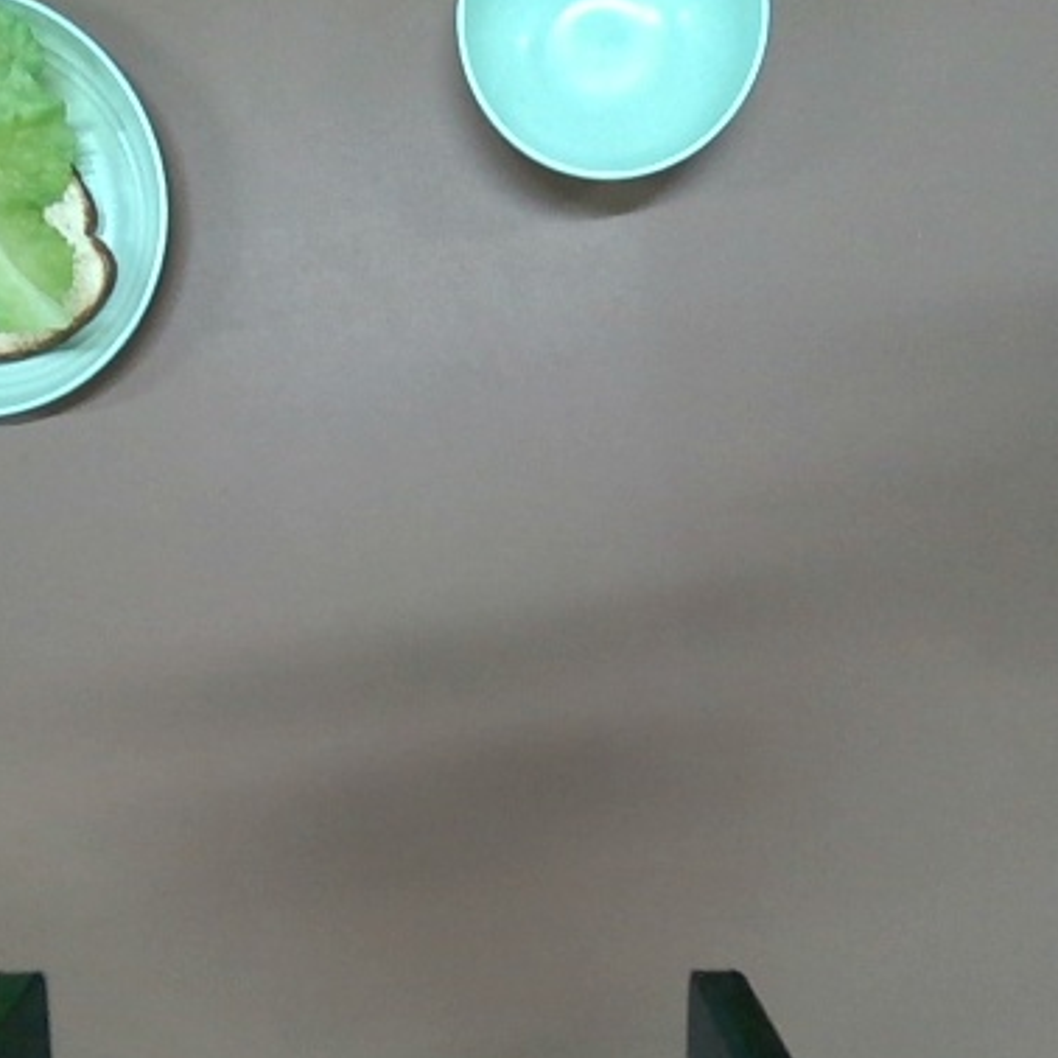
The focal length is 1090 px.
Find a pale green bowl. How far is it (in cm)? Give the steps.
Location: (608, 15)
Endpoints: (460, 40), (765, 40)
Size in the image = 765 - 460 = 305 px
Actual size ~ 13.4 cm
Distance from the camera = focal length * actual size / size in the image = 1090 * 13.4 / 305 = 47.9 cm
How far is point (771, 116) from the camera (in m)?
0.52
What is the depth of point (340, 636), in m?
0.57
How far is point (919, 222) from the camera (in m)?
0.53
